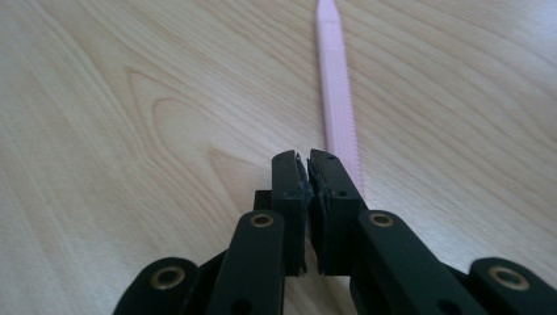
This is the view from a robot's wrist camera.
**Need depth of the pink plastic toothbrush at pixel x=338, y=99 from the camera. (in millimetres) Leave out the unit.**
131

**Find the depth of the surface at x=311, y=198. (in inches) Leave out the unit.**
3.4

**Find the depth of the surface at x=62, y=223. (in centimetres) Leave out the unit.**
12.1

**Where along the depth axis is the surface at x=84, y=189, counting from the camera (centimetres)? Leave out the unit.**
12.7

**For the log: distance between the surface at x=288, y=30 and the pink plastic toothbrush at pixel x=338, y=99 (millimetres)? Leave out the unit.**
51

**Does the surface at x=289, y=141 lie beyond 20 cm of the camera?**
Nope.

